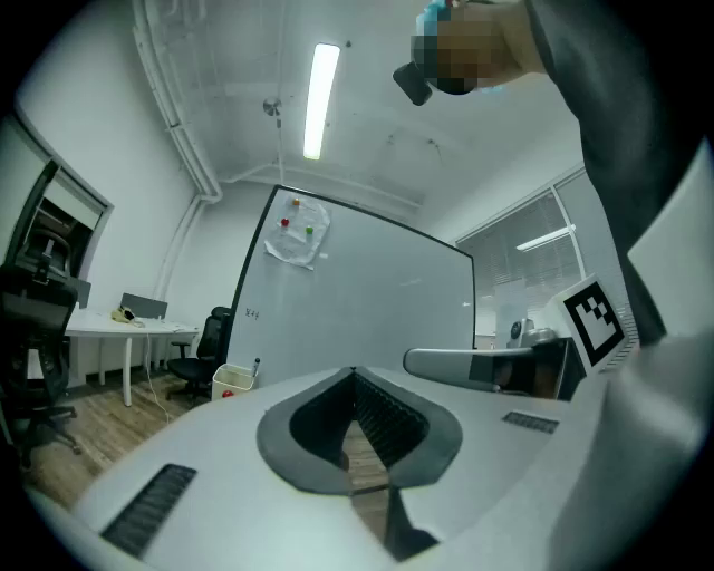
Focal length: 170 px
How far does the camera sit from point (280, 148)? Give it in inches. Close to 62.1 inches.
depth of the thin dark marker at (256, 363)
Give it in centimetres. Estimated at 42.8 centimetres.
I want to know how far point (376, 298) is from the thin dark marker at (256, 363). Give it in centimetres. Roughly 48.7 centimetres.
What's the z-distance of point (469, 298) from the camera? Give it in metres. 0.879 metres, roughly.
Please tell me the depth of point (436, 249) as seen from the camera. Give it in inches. Point (436, 249) sits about 33.6 inches away.
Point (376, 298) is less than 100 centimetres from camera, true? Yes.
